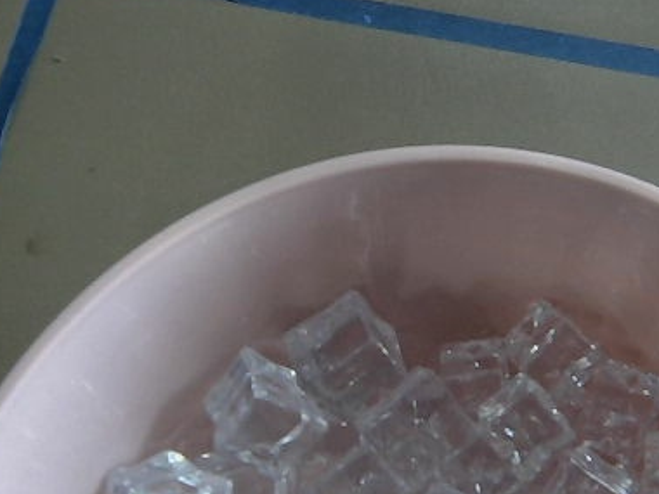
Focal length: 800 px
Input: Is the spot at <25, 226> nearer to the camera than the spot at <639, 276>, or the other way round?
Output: spot at <639, 276>
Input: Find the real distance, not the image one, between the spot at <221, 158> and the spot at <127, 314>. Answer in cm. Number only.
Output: 10.9
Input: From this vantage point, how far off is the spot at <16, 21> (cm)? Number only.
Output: 29.4
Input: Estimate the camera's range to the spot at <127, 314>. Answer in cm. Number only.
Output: 17.3
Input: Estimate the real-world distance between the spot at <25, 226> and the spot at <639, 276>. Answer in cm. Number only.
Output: 19.6
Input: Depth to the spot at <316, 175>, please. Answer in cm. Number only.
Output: 16.6
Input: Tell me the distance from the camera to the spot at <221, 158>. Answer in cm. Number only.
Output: 27.3
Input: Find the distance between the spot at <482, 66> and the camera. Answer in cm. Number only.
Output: 27.0
